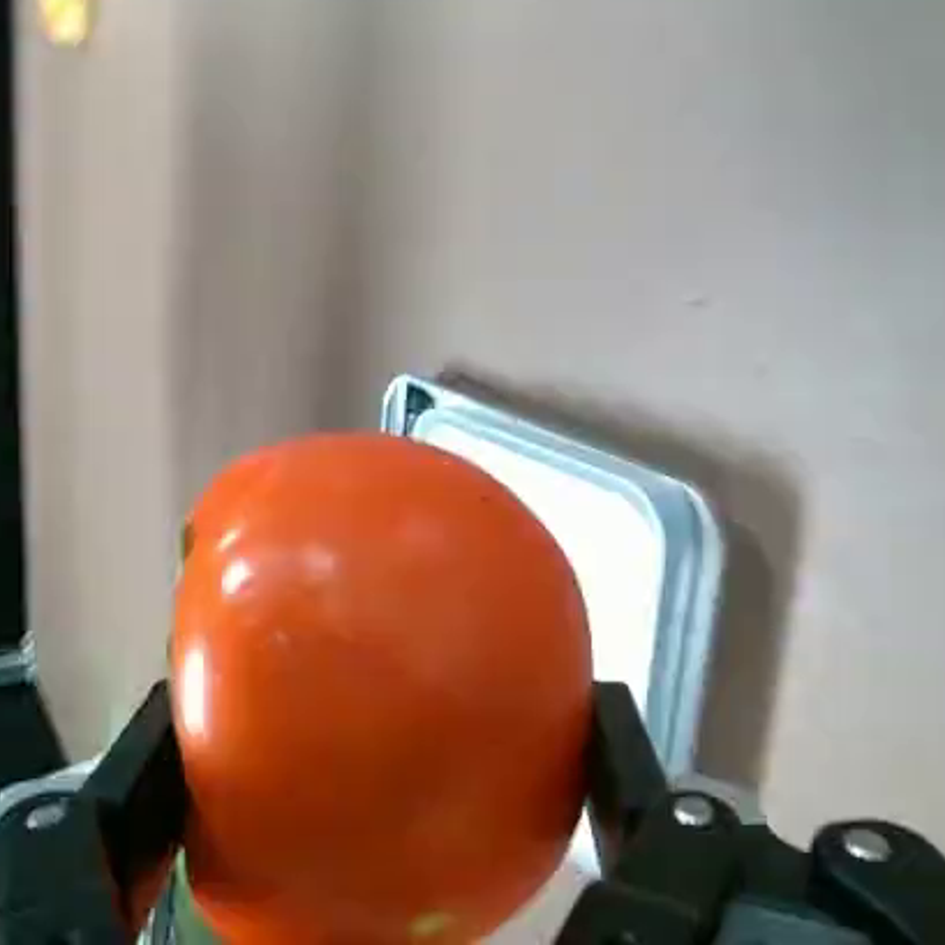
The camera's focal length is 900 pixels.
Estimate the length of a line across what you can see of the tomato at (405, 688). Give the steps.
Actual span ≈ 5.9 cm
Opposite edges: (172, 688), (592, 688)
Span in pixels = 592 - 172 = 420 px
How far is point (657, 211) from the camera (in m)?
0.320
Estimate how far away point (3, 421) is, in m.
1.307
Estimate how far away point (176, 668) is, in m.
0.124
